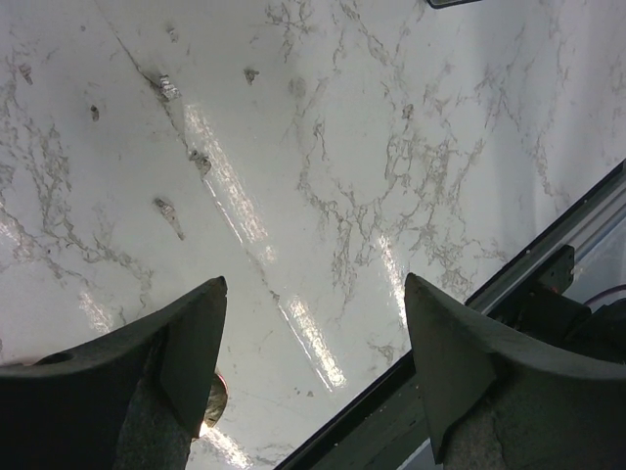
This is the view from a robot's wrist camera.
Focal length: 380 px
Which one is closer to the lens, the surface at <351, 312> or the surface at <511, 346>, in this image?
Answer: The surface at <511, 346>
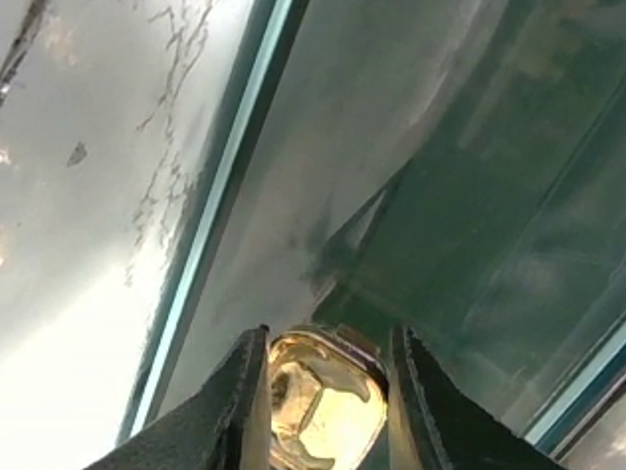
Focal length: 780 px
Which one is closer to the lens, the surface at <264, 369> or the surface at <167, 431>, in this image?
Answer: The surface at <167, 431>
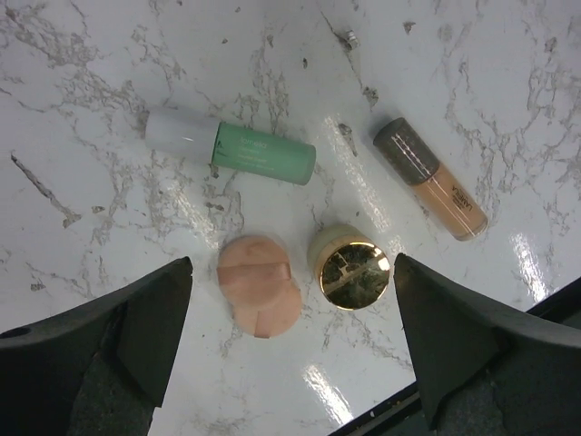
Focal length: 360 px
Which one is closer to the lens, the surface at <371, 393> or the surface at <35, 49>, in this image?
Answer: The surface at <35, 49>
